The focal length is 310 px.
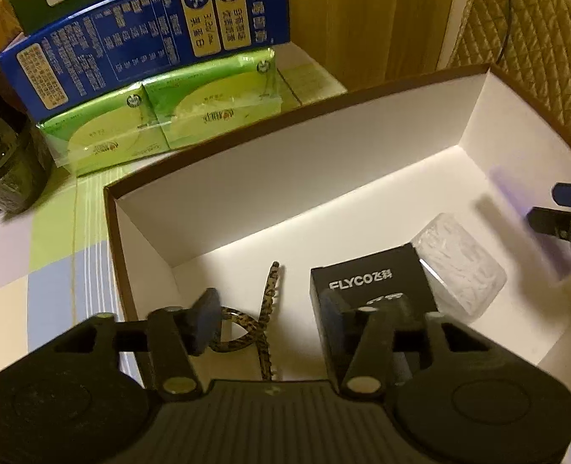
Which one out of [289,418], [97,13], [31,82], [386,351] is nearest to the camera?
[289,418]

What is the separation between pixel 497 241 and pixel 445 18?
637 millimetres

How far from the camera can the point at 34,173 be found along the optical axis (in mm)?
287

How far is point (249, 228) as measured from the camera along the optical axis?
26.1cm

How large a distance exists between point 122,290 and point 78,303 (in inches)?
6.60

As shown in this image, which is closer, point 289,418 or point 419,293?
point 289,418

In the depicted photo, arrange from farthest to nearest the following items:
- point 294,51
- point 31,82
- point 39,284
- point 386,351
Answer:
point 294,51, point 39,284, point 31,82, point 386,351

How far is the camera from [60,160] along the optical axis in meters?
0.28

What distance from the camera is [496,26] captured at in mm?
414

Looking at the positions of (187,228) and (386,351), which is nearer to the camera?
(386,351)

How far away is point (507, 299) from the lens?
22.8 cm

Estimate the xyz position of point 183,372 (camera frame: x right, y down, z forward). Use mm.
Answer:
(-23, 33, 65)

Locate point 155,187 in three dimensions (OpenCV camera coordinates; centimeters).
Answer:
(-7.8, -2.6, 17.7)

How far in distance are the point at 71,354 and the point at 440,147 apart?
346mm

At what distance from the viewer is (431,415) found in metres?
0.05

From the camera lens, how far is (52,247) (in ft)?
0.90

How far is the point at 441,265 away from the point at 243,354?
16.5cm

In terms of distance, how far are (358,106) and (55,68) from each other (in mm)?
267

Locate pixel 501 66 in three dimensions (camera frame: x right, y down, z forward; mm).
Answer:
(443, -326, 456)

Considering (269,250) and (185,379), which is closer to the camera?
(185,379)

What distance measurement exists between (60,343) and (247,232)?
0.660ft

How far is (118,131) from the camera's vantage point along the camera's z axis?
0.915 ft

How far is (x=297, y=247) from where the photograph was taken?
0.867ft
